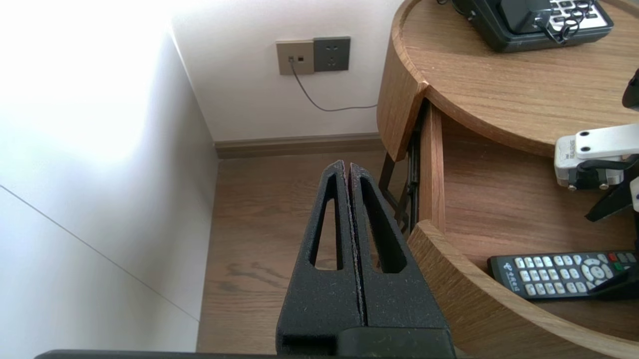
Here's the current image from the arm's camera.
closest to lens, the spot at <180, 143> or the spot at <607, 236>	The spot at <607, 236>
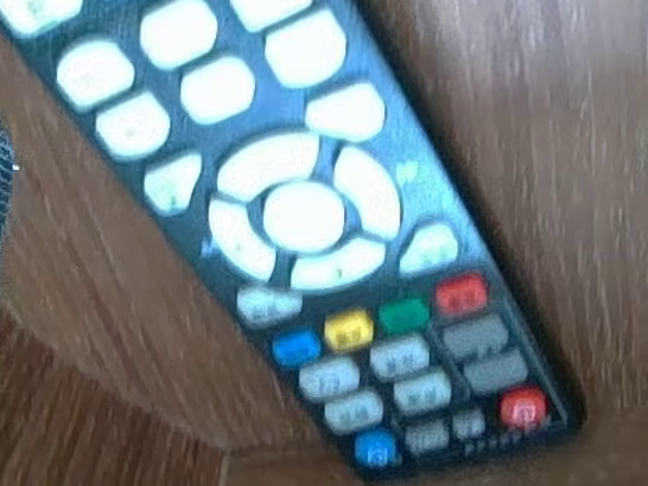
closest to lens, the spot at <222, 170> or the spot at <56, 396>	The spot at <222, 170>
